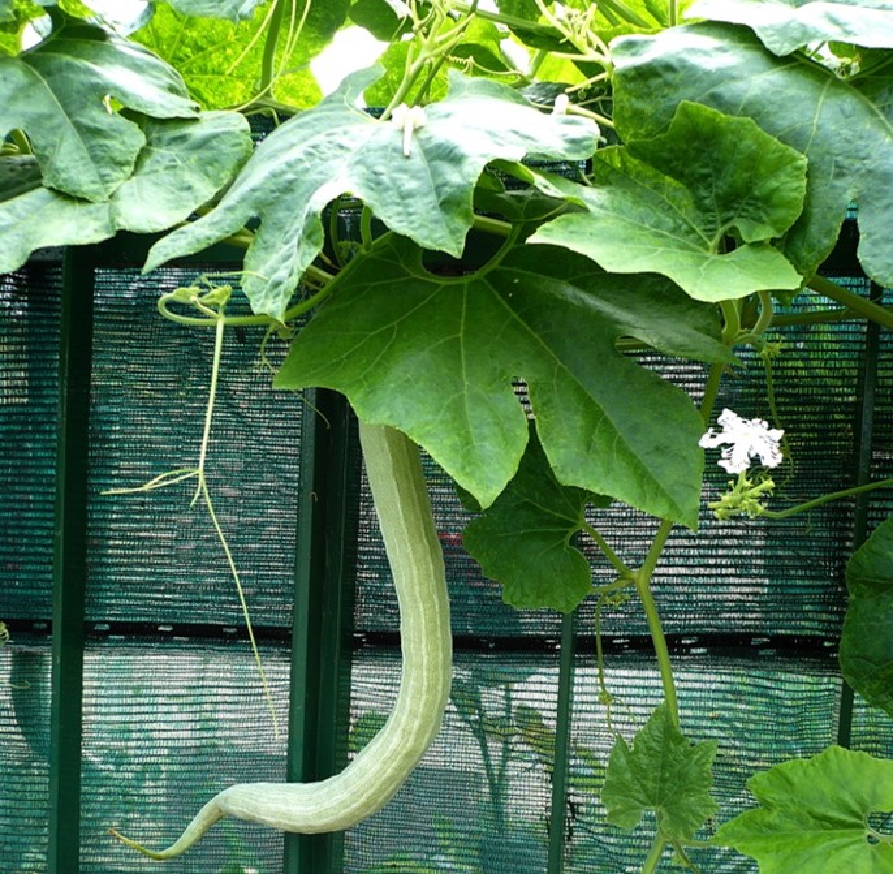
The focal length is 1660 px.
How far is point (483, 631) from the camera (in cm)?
124.3
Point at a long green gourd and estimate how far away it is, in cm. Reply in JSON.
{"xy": [415, 670], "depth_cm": 108.3}
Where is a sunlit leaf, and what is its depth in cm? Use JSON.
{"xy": [374, 177], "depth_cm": 94.3}
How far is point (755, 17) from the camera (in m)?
0.99
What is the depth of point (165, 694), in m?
1.26
